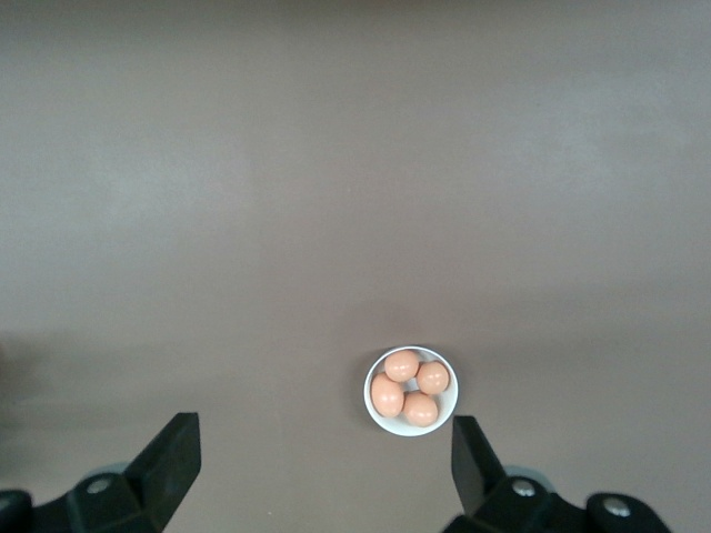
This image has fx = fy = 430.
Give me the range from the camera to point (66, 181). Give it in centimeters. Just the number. 55.5
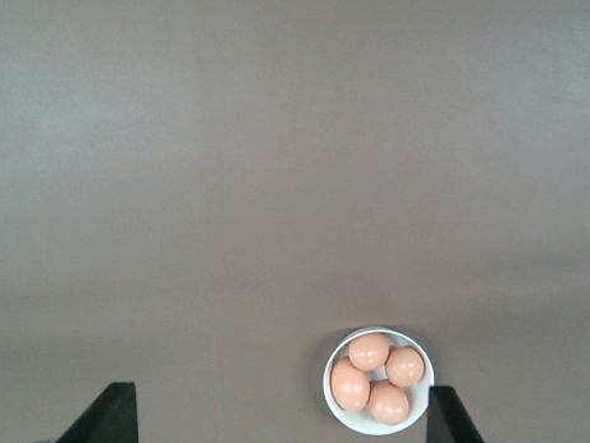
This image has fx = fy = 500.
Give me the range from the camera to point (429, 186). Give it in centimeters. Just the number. 53.9
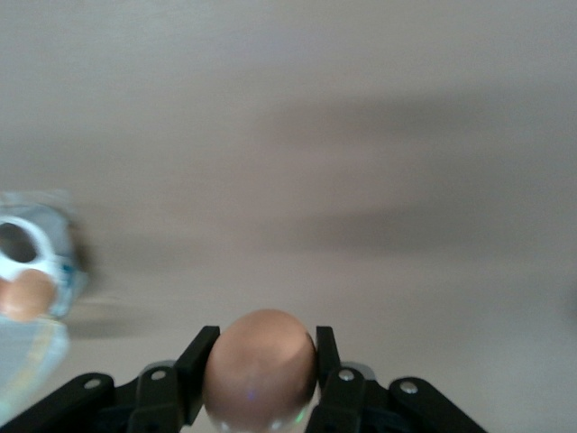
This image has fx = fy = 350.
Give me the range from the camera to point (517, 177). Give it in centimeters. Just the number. 29.1
